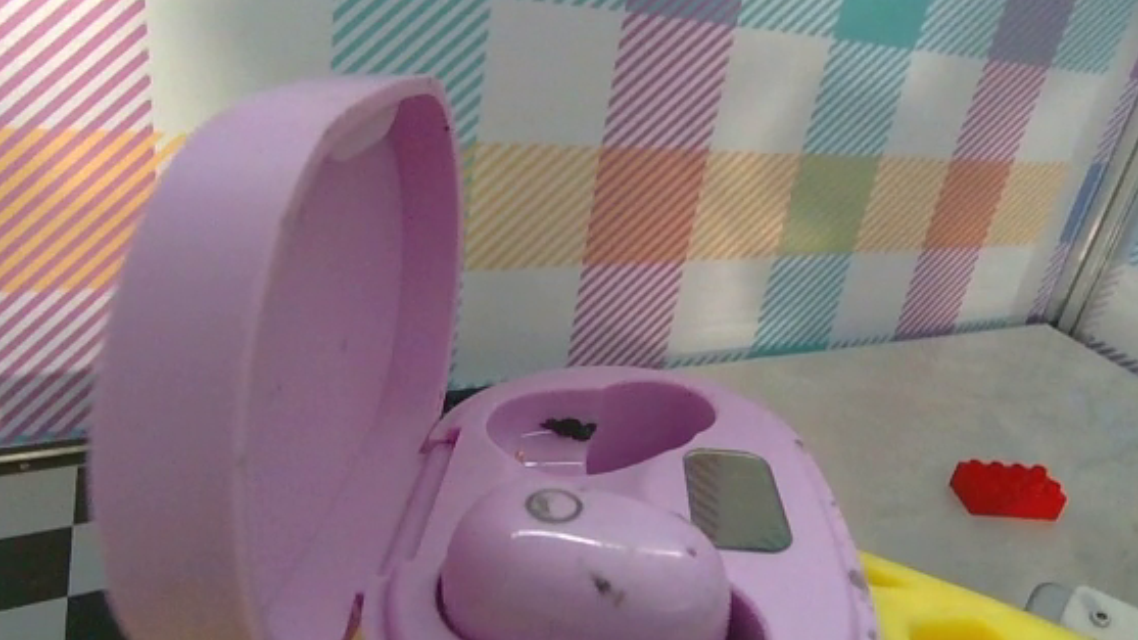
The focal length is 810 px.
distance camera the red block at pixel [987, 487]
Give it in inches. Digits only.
20.4
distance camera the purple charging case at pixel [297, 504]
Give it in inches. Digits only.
2.8
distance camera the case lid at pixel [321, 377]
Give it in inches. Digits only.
3.2
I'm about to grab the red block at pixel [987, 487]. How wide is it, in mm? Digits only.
33
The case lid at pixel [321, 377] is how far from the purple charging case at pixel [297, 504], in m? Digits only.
0.013
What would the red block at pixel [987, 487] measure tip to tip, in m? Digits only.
0.070
